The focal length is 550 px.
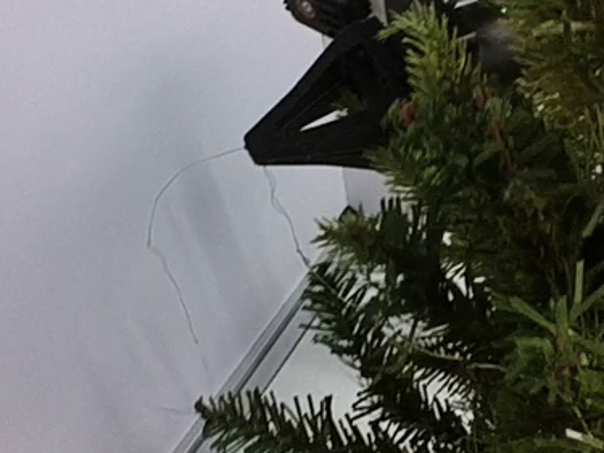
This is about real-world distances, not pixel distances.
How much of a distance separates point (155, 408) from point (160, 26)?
1.013 feet

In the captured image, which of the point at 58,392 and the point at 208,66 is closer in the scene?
the point at 58,392

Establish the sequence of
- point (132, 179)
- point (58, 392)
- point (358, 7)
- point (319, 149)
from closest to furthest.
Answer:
point (319, 149), point (358, 7), point (58, 392), point (132, 179)

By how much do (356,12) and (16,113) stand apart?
8.12 inches

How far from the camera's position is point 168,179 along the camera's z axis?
1.377ft

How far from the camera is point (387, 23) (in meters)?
0.244

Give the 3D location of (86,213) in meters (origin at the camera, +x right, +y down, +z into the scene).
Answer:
(-0.146, -0.008, 0.351)

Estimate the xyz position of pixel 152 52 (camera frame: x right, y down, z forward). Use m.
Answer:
(-0.111, -0.129, 0.384)

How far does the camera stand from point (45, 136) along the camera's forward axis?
1.028 ft

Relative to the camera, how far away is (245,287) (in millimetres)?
535

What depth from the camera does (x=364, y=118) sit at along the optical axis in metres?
0.231

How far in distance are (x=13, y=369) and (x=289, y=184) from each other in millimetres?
351

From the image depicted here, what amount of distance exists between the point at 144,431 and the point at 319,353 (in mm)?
180

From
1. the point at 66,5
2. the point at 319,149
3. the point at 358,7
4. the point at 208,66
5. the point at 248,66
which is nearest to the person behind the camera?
the point at 319,149

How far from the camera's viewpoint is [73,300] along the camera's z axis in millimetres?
349

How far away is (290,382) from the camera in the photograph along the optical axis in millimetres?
490

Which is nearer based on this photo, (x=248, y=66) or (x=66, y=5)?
(x=66, y=5)

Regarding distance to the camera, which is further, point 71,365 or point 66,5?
point 71,365

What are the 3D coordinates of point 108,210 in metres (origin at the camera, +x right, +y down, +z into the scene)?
(-0.136, -0.011, 0.369)

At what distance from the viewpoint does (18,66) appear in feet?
0.941

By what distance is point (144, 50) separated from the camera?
37.8 cm

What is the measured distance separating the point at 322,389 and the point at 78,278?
237mm

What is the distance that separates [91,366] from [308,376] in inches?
8.04
